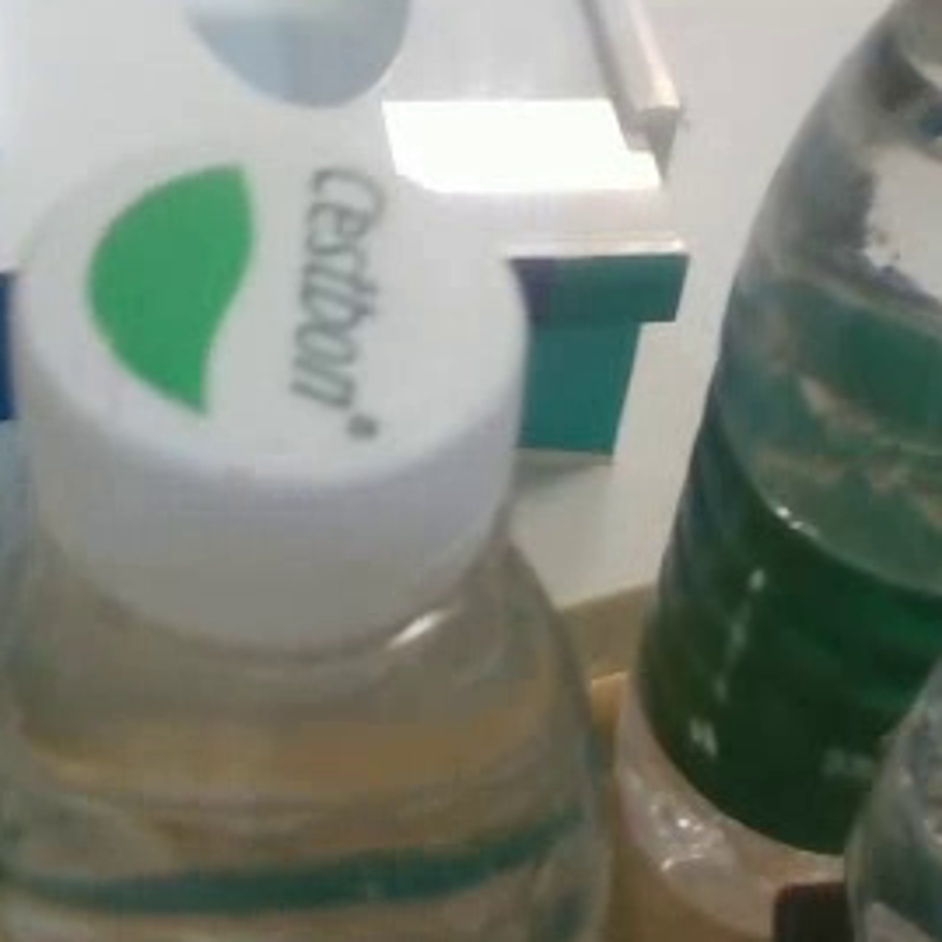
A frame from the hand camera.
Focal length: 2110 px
Prompt: Tell me: right or left, which way does the white screw cap at (264,341) have to move to be centred across the width of the photo?
[A] right [B] left
Response: [A]

Prompt: Is the white screw cap at (264,341) less than 3 inches in width?
[A] Yes [B] No
Response: [A]

Prompt: In this photo, which way must the white screw cap at (264,341) travel vertically to reach the bottle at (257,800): up or down?
[A] down [B] up
Response: [A]

